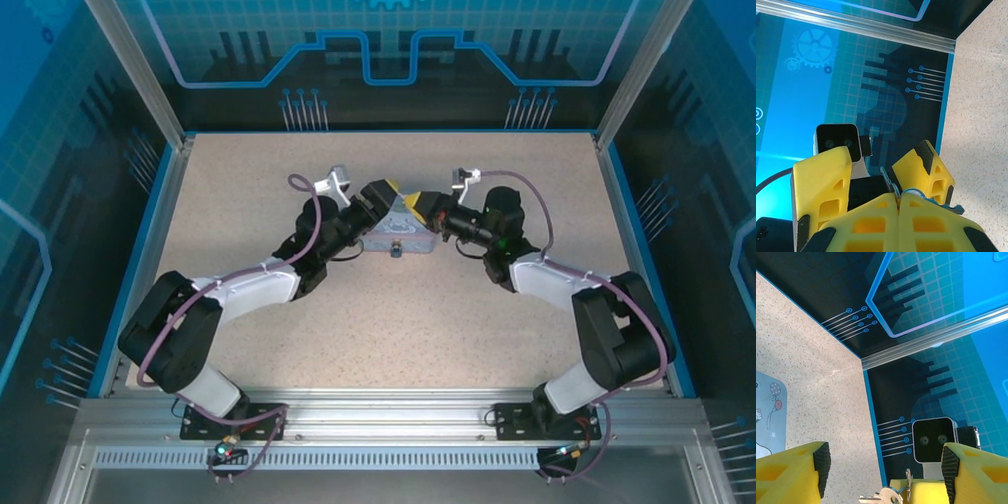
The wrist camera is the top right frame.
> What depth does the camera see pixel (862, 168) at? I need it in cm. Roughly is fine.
Roughly 22 cm
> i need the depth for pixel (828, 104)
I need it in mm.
Roughly 743 mm
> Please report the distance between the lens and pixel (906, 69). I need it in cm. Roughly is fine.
Roughly 77 cm
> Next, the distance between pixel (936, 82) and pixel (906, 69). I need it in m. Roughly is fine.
Roughly 0.12 m
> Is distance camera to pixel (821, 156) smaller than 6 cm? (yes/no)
No
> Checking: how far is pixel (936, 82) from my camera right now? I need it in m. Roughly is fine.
Roughly 0.77 m
